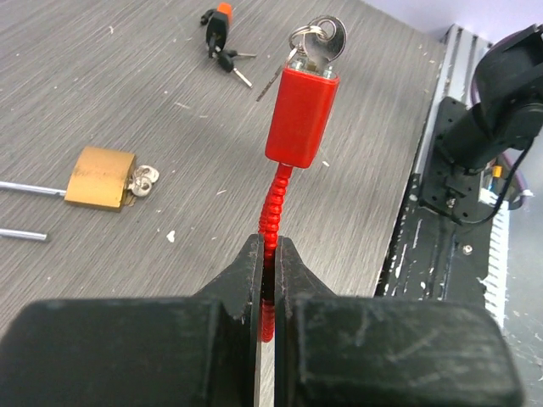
which of pixel (202, 269) and pixel (69, 74) does the camera see from farther away
(1) pixel (202, 269)
(2) pixel (69, 74)
Answer:
2
which of pixel (67, 49) and pixel (152, 242) does the camera see from farther away
(1) pixel (152, 242)
(2) pixel (67, 49)
Answer:
2
which of pixel (284, 226) and pixel (103, 293) does the camera see from farther away
(1) pixel (284, 226)
(2) pixel (103, 293)
Answer:
1
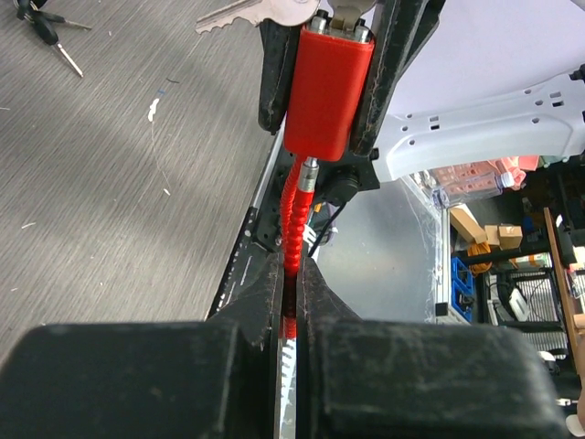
which of pixel (504, 257) and pixel (329, 298) does the camera see from farther away
(1) pixel (329, 298)
(2) pixel (504, 257)
Answer:
2
which of pixel (53, 112) and pixel (277, 155) does the camera see from farther away
(1) pixel (277, 155)
(2) pixel (53, 112)
Answer:
1
which of pixel (482, 393) and pixel (82, 297) does the camera see from farther away
(1) pixel (482, 393)
(2) pixel (82, 297)
Answer:
2
